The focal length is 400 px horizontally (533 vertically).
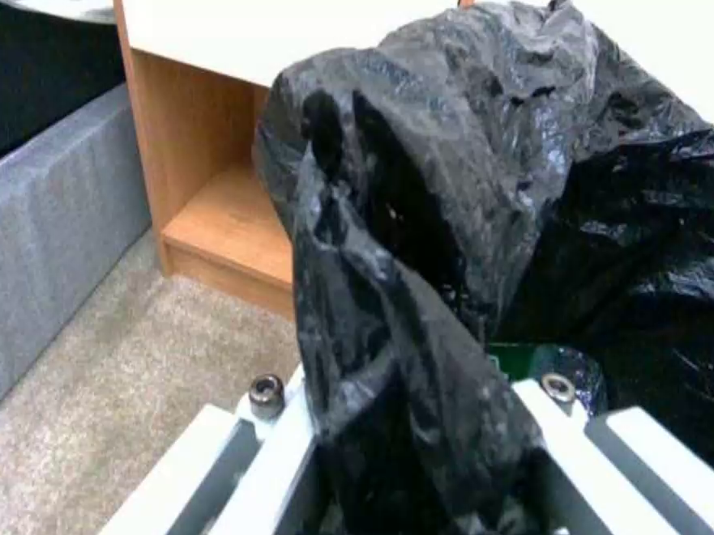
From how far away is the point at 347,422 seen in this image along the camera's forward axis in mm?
83

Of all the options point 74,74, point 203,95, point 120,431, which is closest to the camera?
point 120,431

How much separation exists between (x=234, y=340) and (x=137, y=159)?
0.910 ft

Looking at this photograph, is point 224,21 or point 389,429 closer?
point 389,429

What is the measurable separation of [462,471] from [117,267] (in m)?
0.681

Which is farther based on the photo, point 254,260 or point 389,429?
point 254,260

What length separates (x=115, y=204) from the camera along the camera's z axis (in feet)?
1.952

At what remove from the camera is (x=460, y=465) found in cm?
7.7

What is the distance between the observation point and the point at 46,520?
1.308 feet

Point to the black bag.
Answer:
(443, 252)

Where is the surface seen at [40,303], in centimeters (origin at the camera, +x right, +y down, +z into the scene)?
(-40.6, 3.4, 48.9)

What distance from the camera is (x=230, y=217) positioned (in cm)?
62.8

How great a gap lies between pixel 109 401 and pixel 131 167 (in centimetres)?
28.1

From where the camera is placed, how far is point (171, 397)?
505 millimetres

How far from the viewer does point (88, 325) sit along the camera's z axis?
54.9 cm

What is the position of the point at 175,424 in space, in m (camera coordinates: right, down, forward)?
(-0.227, 0.147, 0.483)

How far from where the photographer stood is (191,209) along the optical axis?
2.058 ft

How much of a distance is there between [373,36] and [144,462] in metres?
0.433
